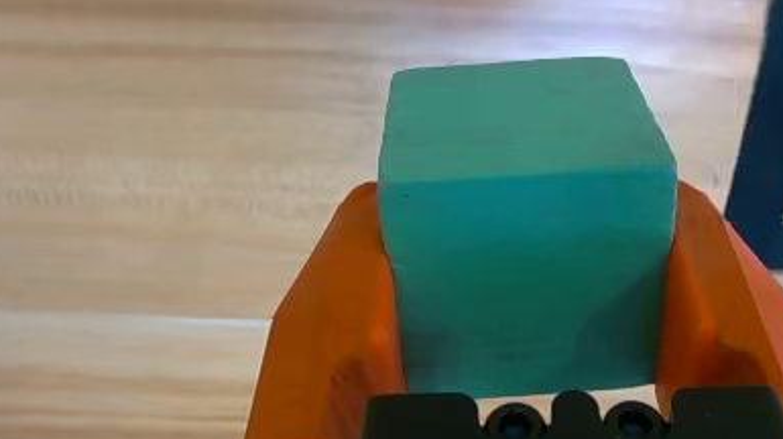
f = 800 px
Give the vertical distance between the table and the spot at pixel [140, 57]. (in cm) 0.0 centimetres.
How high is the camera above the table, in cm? 21.5 centimetres.
